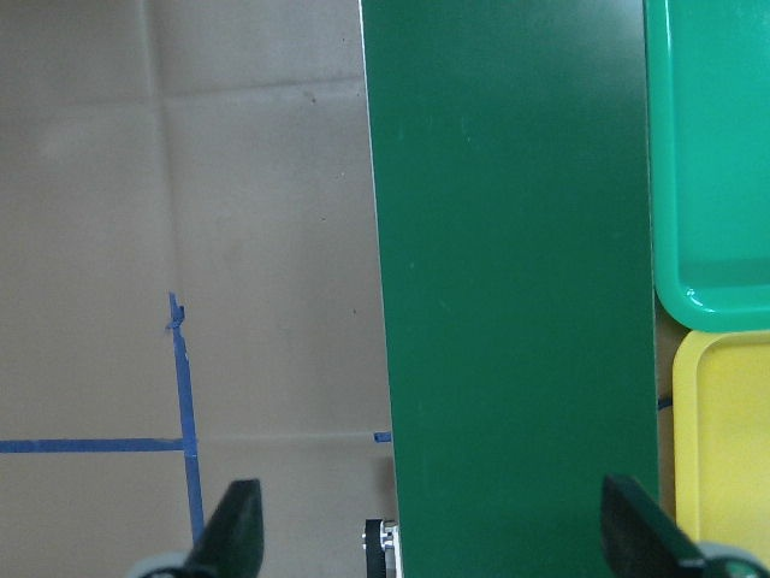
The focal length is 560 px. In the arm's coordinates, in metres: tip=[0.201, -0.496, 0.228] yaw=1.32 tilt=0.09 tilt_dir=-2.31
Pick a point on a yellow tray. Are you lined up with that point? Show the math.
Yellow tray: pixel (720, 367)
Where the gripper would land: (431, 377)
Error right in the picture ≈ 0.192 m
Error up in the picture ≈ -0.009 m
Picture right, in the arm's axes = (cos(yaw), sin(yaw)) = (cos(1.32), sin(1.32)) = (0.248, 0.969)
Picture up, in the arm's axes = (-sin(yaw), cos(yaw)) = (-0.969, 0.248)
Move = error right * picture right + error up * picture up = 0.192 * (0.248, 0.969) + (-0.009) * (-0.969, 0.248) = (0.056, 0.184) m
Goal = tip + move = (0.201, -0.496) + (0.056, 0.184) = (0.257, -0.312) m
Length of the move = sqrt(0.056^2 + 0.184^2) = 0.192 m
Lined up (within 0.02 m)? 0.192 >= 0.02, so no
